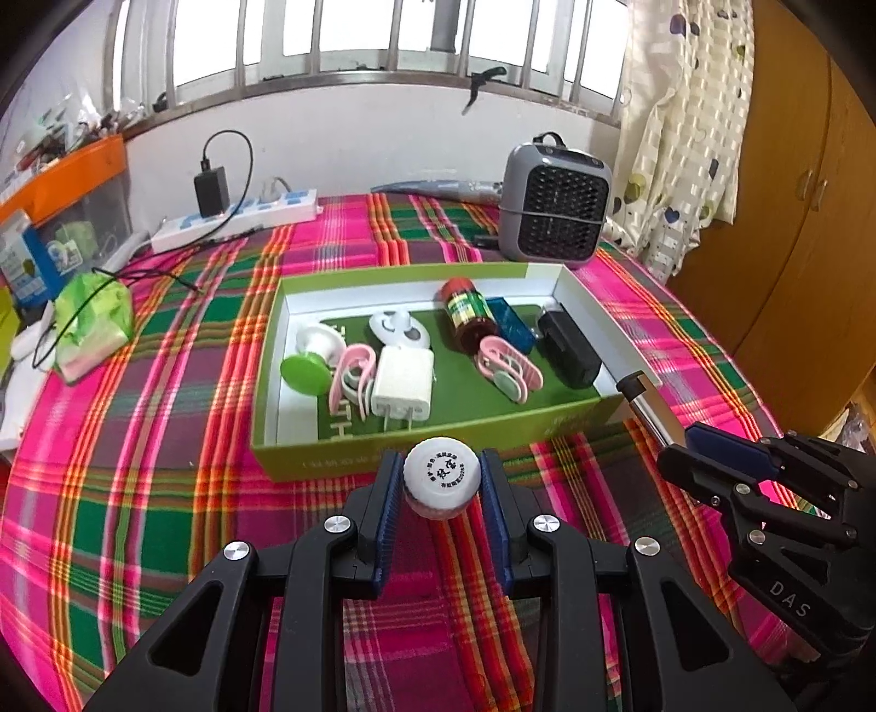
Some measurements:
Find the true width of the white charger at (405, 372). approximately 0.032 m
The white charger at (405, 372) to the grey fan heater at (554, 191), how far? approximately 0.231 m
Which of these two is further from the camera: the black adapter at (211, 186), the white charger at (405, 372)? the black adapter
